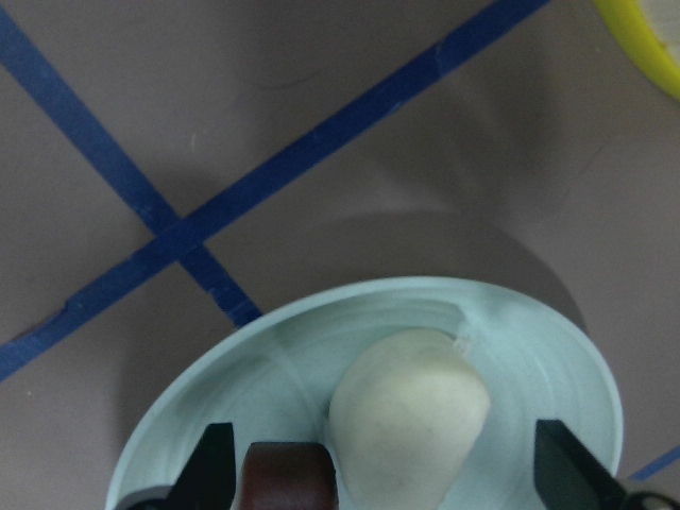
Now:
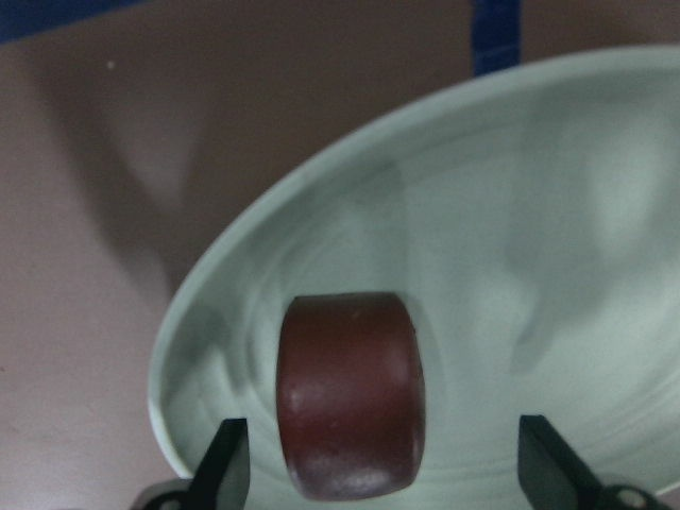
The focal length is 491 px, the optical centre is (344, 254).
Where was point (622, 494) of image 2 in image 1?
on the gripper
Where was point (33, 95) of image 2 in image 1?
[1, 416]
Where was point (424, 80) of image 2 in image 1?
[210, 332]
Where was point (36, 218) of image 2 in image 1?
[22, 482]
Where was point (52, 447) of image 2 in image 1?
out of view
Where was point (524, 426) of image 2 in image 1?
on the gripper
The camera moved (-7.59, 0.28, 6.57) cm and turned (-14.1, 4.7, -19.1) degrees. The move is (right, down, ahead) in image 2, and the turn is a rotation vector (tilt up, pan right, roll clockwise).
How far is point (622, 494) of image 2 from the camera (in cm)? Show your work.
In image 1: it moves with the camera, so can't triangulate
Depth ~ 10.3 cm
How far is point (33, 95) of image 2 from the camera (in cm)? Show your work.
In image 1: (1, 416)
Lens distortion: small
Corrected for the turn = (1, 416) rotated by (14.1, -4.7, 19.1) degrees = (-70, 167)
Shift in x = -70 - 33 = -103 px
Pixels from centre = -70 - 344 = -414 px
Depth = (focal length * move right - pixels from centre * move ahead) / shift = (491 * (-7.59) - (-414) * 6.57) / (-103) = (-3726.69 - (-2719.98)) / (-103) = -1006.71 / (-103) = 9.8 cm
